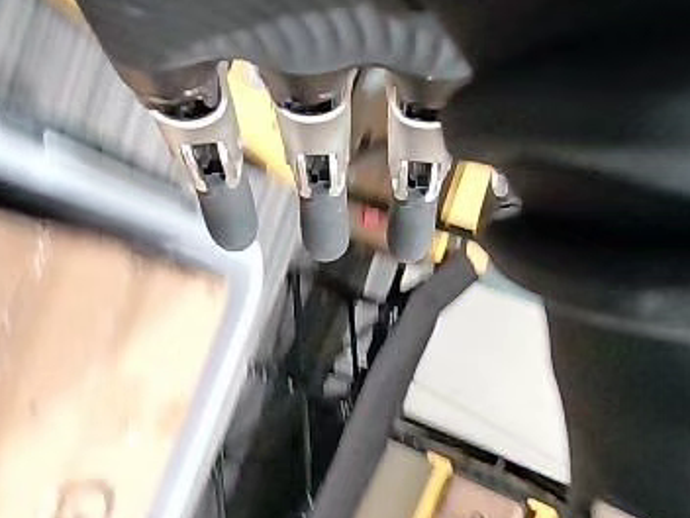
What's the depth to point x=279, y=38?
Measured from the camera, point x=279, y=38 is 0.090 m away.
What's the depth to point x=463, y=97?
Measured from the camera, point x=463, y=97 is 0.063 m away.
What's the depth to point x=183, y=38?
Measured from the camera, point x=183, y=38 is 0.092 m away.
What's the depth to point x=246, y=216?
Measured from the camera, point x=246, y=216 is 0.186 m away.
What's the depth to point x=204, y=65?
Measured from the camera, point x=204, y=65 is 0.113 m away.
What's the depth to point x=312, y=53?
Measured from the camera, point x=312, y=53 is 0.093 m away.
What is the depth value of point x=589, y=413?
By my estimate, point x=589, y=413 is 0.059 m from the camera.
